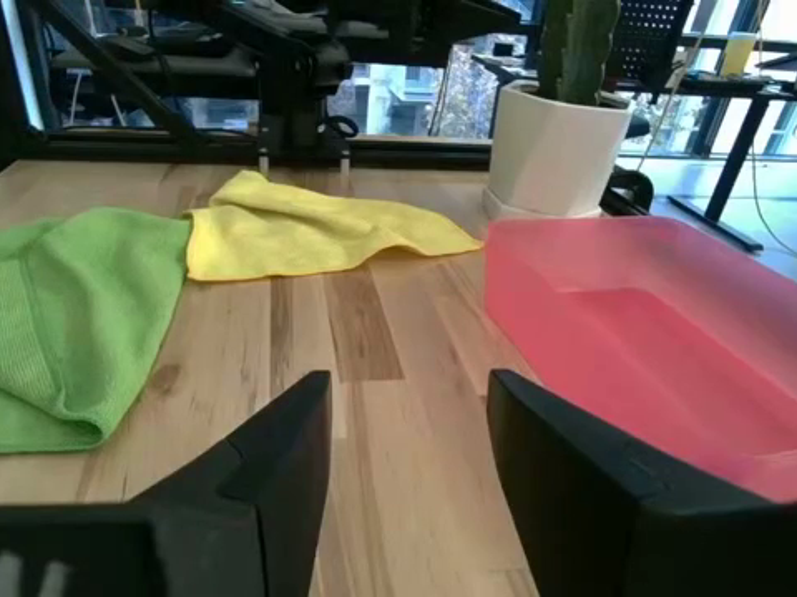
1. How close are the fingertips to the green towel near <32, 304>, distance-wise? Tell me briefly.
That's about 37.0 cm.
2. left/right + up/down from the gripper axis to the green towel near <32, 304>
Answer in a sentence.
The gripper should go 24.8 cm to the left and 8.2 cm down.
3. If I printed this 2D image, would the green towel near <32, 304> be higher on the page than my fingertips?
Yes.
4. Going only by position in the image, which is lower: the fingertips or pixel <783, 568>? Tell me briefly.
Pixel <783, 568> is lower in the image.
